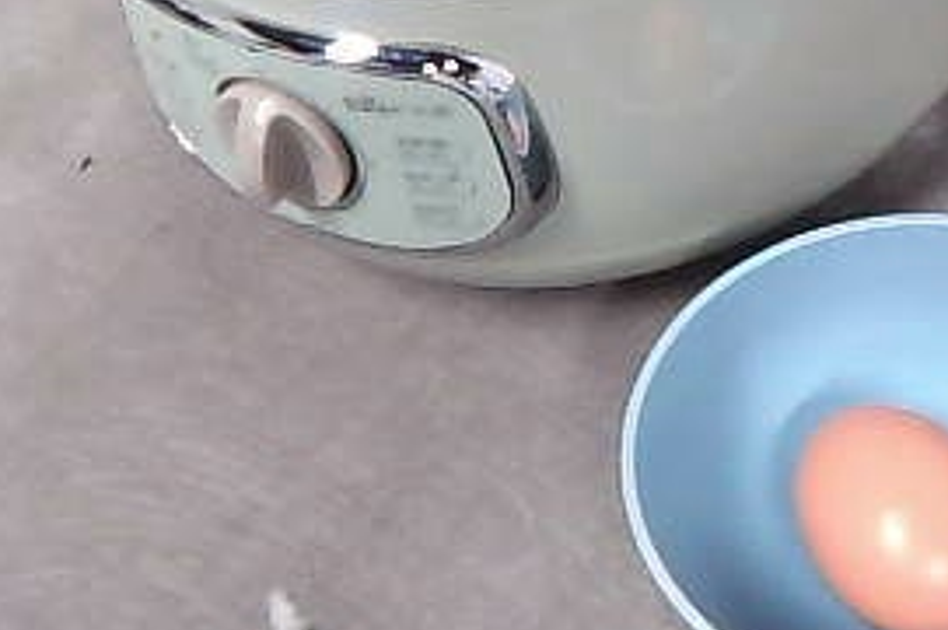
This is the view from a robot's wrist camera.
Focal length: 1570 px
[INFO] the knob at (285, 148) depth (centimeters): 37.4
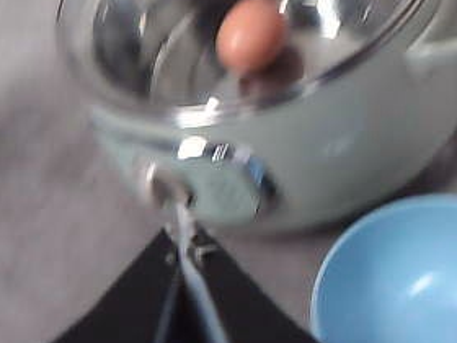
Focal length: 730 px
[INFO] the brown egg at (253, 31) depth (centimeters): 47.2
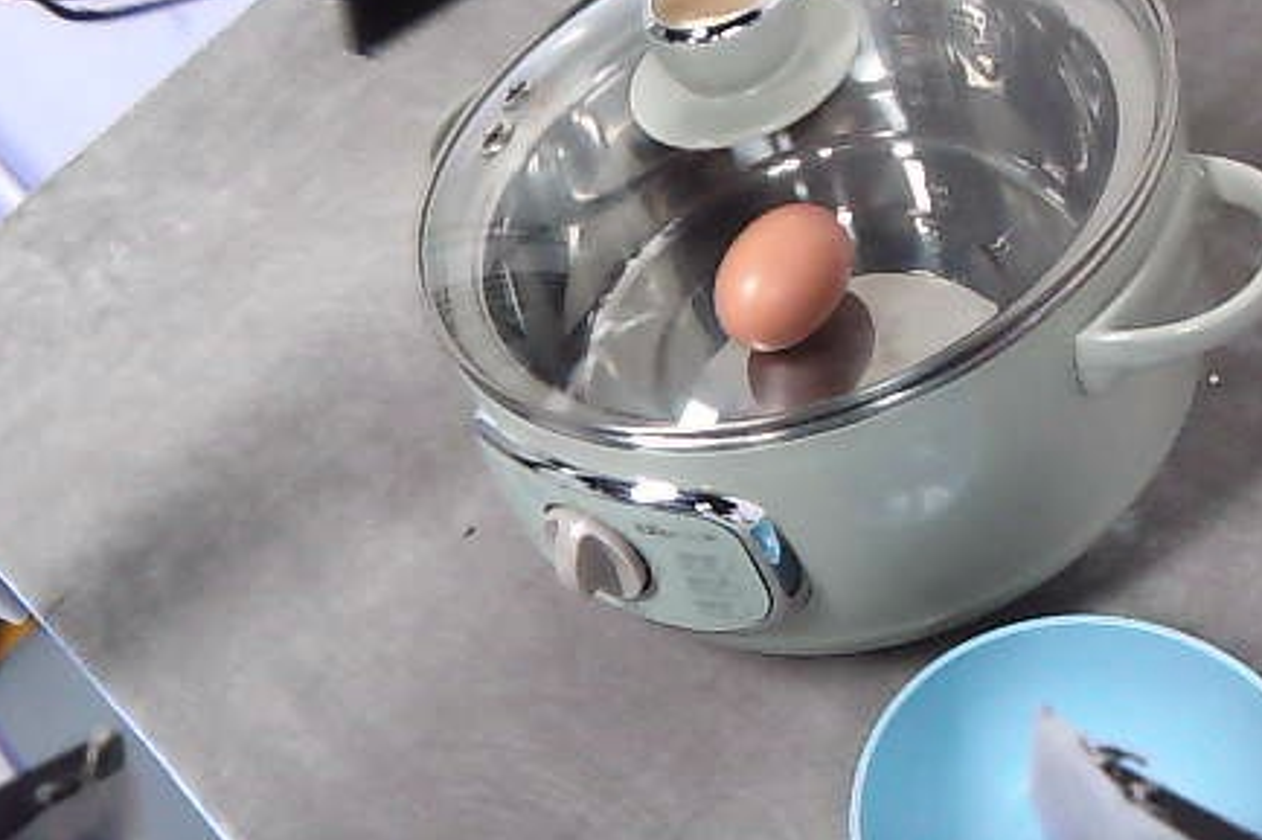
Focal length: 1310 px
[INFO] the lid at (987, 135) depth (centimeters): 46.2
